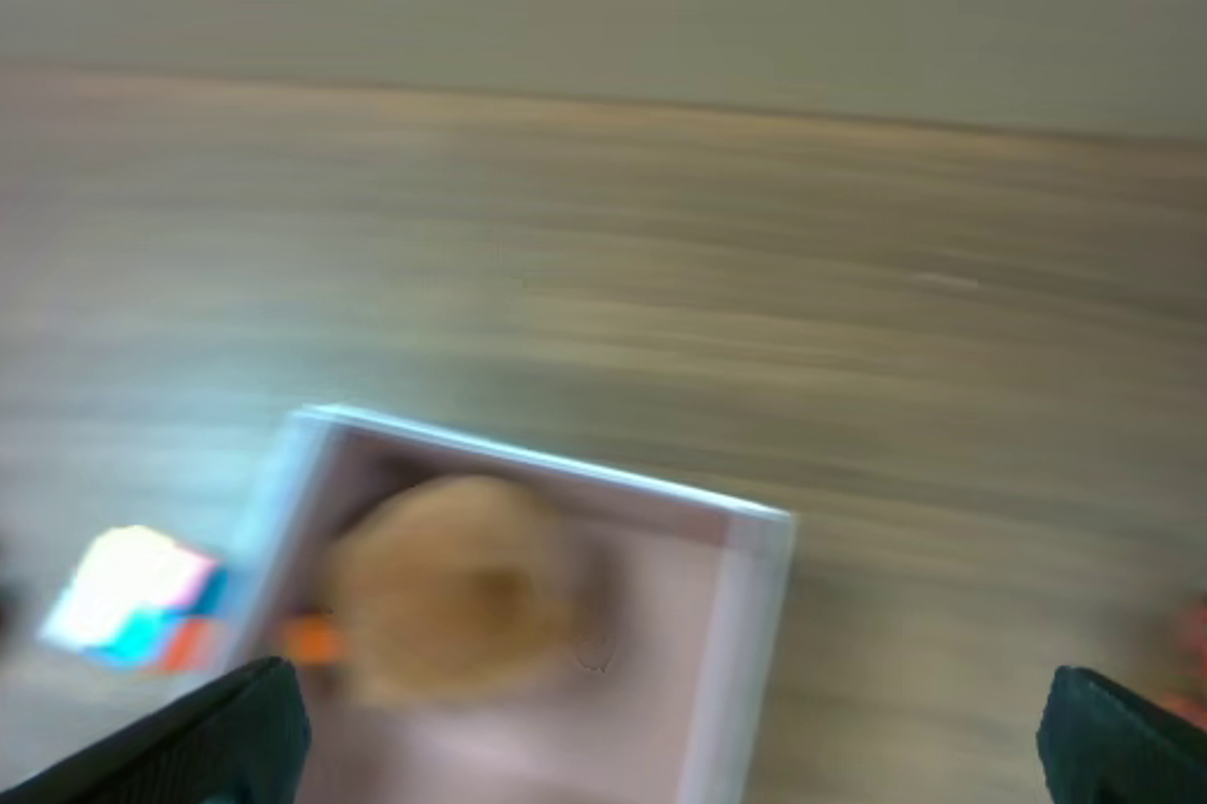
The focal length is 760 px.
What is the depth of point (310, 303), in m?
0.42
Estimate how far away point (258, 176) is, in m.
0.46
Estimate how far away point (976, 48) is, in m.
0.41
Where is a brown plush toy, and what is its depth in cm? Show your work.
Position in the image: (451, 594)
Opposite edges: (431, 484), (474, 698)
Size in the image = √((474 − 431)² + (698 − 484)²) = 218 px
Real size ≈ 8.7 cm
Depth = focal length × real size ÷ size in the image = 760 × 8.7 ÷ 218 = 30.3 cm
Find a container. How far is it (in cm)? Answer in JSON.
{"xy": [596, 760], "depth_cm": 33.7}
